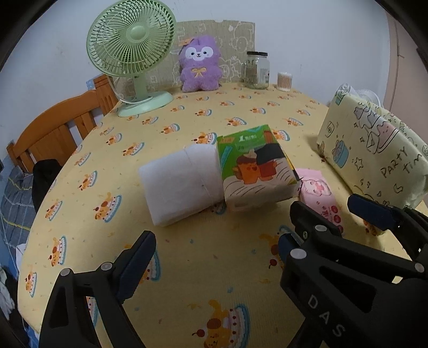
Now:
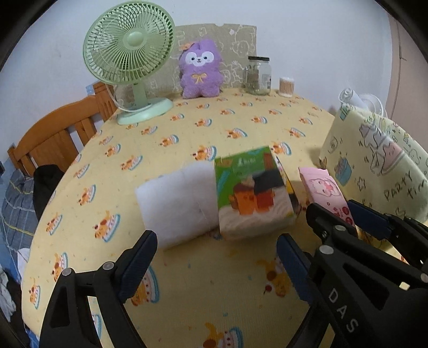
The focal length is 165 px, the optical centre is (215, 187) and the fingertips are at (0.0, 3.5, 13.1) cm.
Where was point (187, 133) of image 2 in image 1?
[188, 122]
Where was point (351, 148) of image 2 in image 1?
[347, 131]
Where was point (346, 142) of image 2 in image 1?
[342, 125]
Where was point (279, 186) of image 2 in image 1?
[280, 158]
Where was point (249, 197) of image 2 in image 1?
[252, 167]
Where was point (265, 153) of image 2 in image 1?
[265, 131]
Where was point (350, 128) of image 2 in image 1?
[345, 111]
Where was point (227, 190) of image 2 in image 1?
[230, 163]
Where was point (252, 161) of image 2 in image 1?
[253, 137]
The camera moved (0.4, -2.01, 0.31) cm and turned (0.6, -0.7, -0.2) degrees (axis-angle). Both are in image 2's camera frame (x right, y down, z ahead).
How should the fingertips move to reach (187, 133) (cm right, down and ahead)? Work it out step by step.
Match in image 1: (188, 122)
Lens distortion: small
Without the rotation = (188, 122) rotated by (-0.6, 0.7, 0.2) degrees = (190, 124)
Shift in y = 124 − 133 = -9 px, too small to triangulate
Depth ≈ 28.5 cm
Right of the camera ≈ -5.0 cm
Down from the camera ≈ -9.7 cm
Offset = (right, down, depth) − fingertips = (-5.0, -9.7, 28.5) − (0.0, 3.5, 13.1) = (-5.0, -13.2, 15.4) cm
Between the fingers? no
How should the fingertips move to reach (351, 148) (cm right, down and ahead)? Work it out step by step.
Match in image 1: (347, 131)
Lens distortion: too large to triangulate
Depth ≈ 13.2 cm
Right of the camera ≈ 14.9 cm
Down from the camera ≈ -4.2 cm
Offset = (right, down, depth) − fingertips = (14.9, -4.2, 13.2) − (0.0, 3.5, 13.1) = (14.9, -7.7, 0.1) cm
Between the fingers? no
